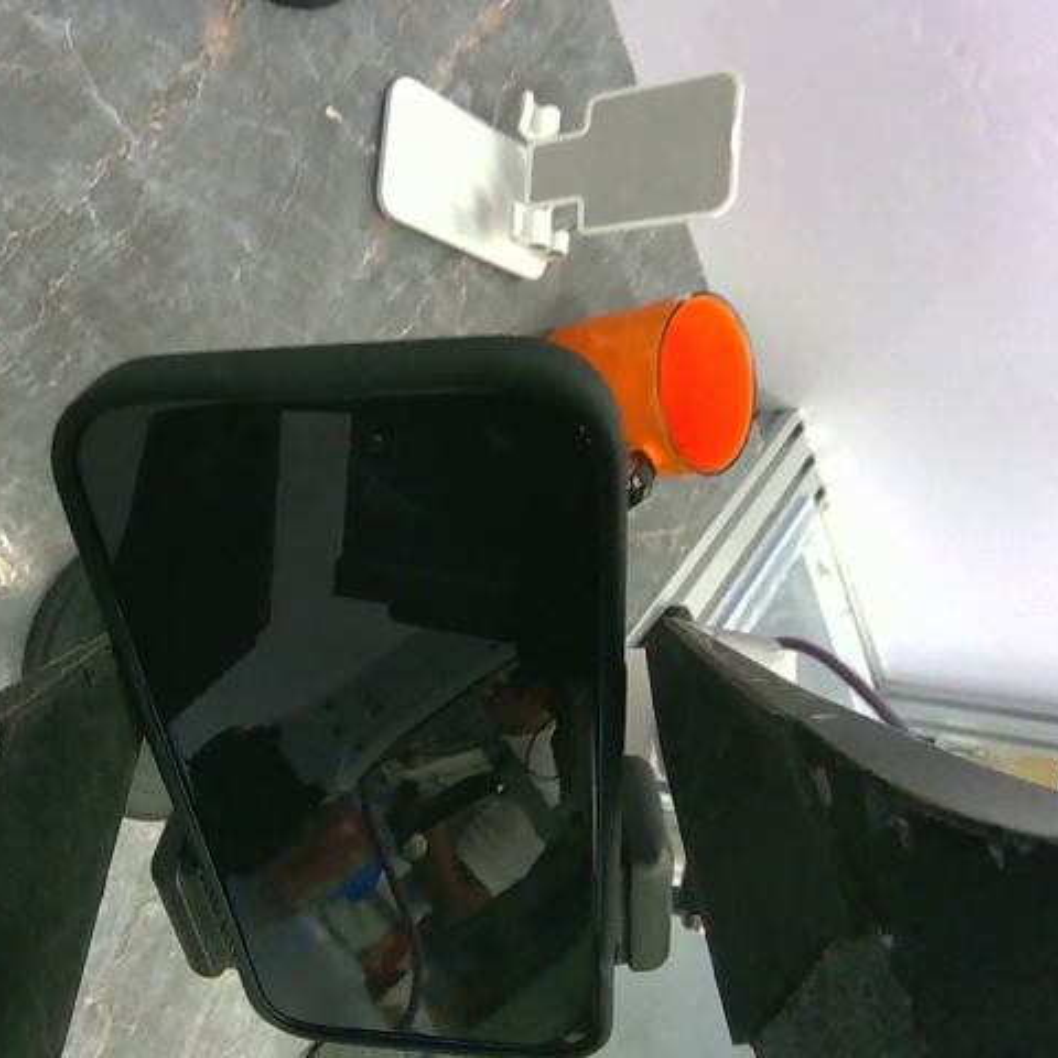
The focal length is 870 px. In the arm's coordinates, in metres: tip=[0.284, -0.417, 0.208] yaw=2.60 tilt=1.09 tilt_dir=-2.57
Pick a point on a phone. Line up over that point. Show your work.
Phone: at (349, 549)
Where the gripper would land: (48, 605)
Error right in the picture ≈ -0.029 m, ignoring height (the point only appears right of the landing spot because of the viewpoint)
Error up in the picture ≈ 0.015 m
Picture right, in the arm's axes = (cos(yaw), sin(yaw)) = (cos(2.60), sin(2.60)) = (-0.857, 0.516)
Picture up, in the arm's axes = (-sin(yaw), cos(yaw)) = (-0.516, -0.857)
Move = error right × picture right + error up × picture up = -0.029 × (-0.857, 0.516) + 0.015 × (-0.516, -0.857) = (0.017, -0.028) m
Goal = tip + move = (0.284, -0.417) + (0.017, -0.028) = (0.301, -0.445) m
Distance to move = √(0.017² + (-0.028)²) = 0.033 m
Lined up already (within 0.02 m)? 0.033 ≥ 0.02, so no
